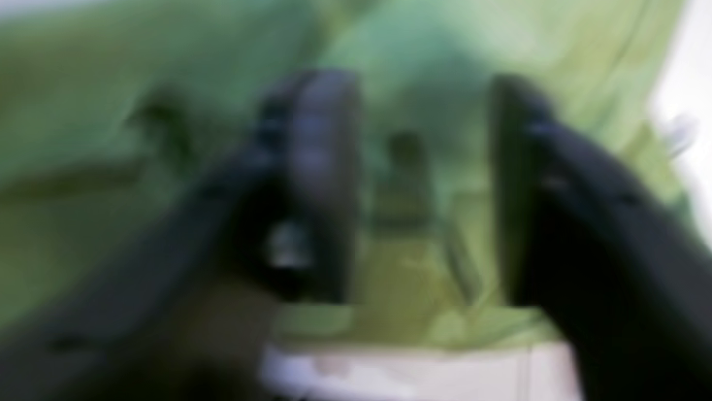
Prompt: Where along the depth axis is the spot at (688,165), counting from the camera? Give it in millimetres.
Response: The distance from the camera to the spot at (688,165) is 188 millimetres.

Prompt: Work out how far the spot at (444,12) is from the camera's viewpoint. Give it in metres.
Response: The camera is separated from the spot at (444,12) by 0.173 metres.

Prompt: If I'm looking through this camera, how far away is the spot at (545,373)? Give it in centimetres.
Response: From the viewpoint of this photo, the spot at (545,373) is 21.9 centimetres away.

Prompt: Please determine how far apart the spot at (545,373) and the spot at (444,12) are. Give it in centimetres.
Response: Going straight from the spot at (545,373) to the spot at (444,12) covers 15.1 centimetres.

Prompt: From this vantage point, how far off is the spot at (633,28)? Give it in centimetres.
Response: Measured from the camera, the spot at (633,28) is 16.2 centimetres away.

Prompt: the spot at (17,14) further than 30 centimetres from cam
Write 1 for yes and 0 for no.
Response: 0

